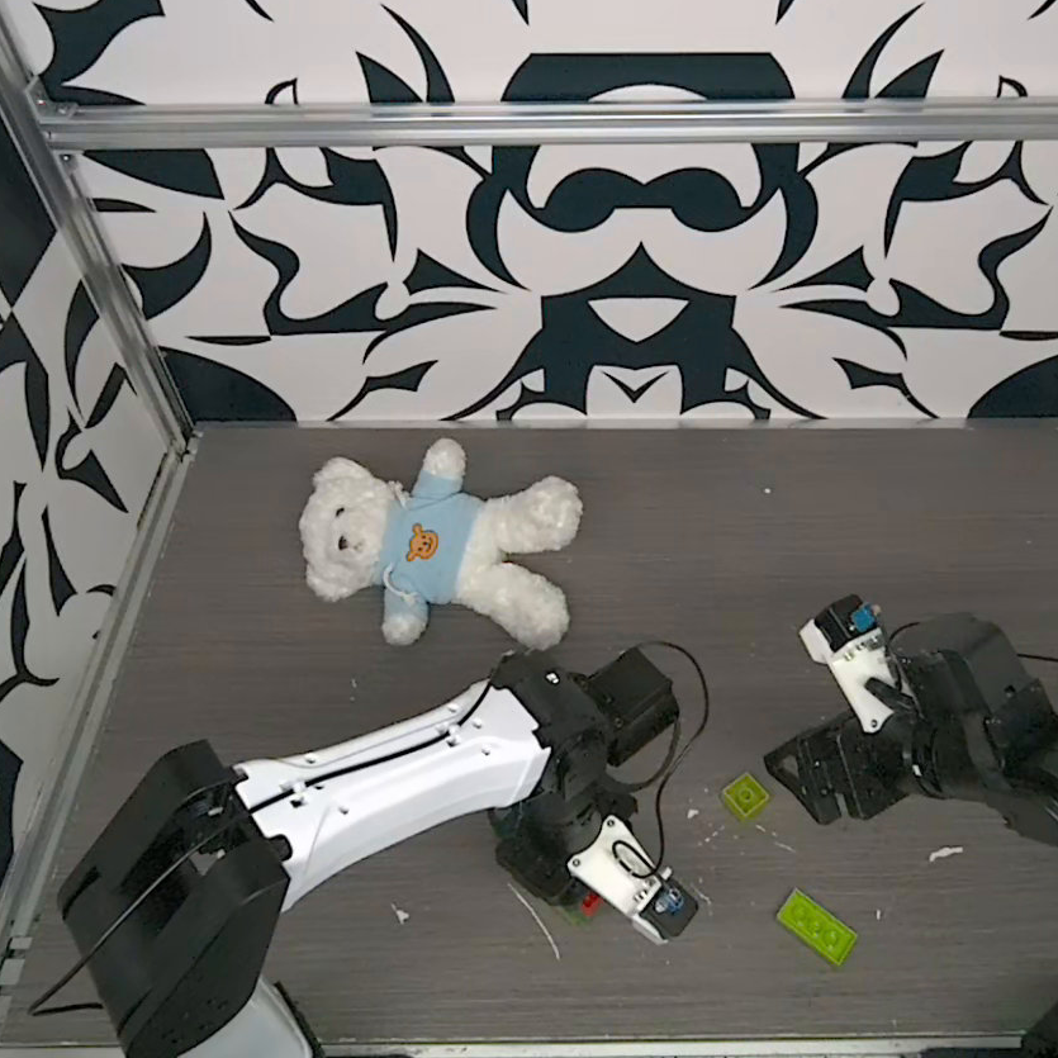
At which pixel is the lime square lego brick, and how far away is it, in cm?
(745, 796), 90.2 cm
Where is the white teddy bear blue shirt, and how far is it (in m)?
(418, 545), 1.010 m
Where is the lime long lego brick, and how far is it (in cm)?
(811, 923), 84.2 cm
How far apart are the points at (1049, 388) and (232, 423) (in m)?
1.064
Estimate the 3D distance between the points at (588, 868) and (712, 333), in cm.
68.6
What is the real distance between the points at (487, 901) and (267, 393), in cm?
70.1
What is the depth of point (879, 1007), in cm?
80.8
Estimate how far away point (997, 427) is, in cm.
124.8
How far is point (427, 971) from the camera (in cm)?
83.8
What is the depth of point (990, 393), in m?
1.245
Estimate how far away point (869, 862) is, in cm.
88.2
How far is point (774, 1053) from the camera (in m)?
0.786
